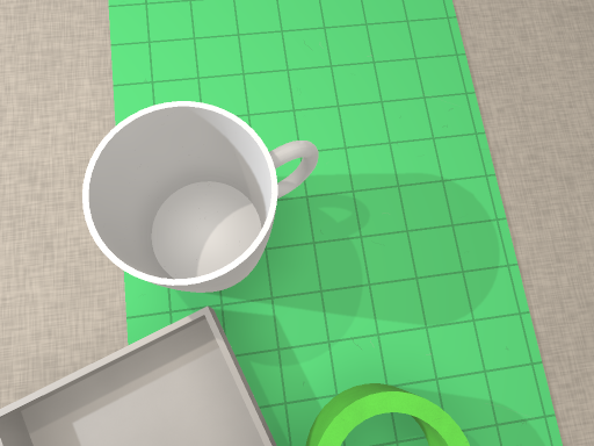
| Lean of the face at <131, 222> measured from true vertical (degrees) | 4 |
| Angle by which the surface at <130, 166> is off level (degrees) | 87 |
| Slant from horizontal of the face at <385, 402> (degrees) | 0 |
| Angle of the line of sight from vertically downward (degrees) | 14 |
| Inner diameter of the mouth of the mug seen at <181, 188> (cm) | 9.2 |
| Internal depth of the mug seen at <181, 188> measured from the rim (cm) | 10.7 |
